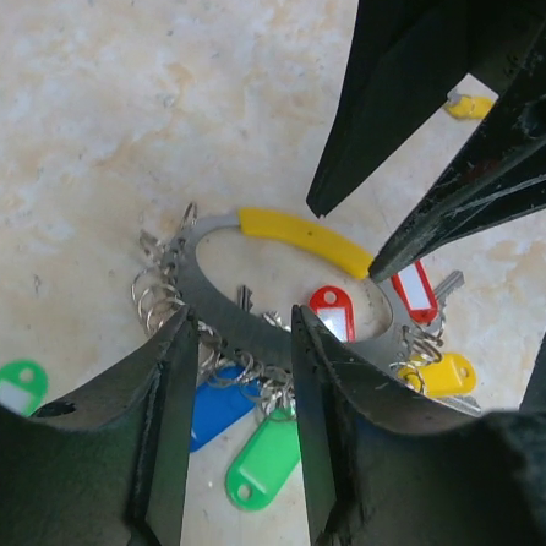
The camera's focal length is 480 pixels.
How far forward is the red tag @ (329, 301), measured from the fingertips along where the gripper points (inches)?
2 in.

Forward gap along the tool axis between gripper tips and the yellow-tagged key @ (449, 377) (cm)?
3 cm.

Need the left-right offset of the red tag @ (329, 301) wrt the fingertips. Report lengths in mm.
Right: 43 mm.

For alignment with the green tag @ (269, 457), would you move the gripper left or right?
Right.

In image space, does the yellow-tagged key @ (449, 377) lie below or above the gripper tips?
Below.

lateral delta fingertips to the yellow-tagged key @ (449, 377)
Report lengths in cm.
Right: 11 cm.

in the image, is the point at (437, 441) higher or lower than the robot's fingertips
Lower.

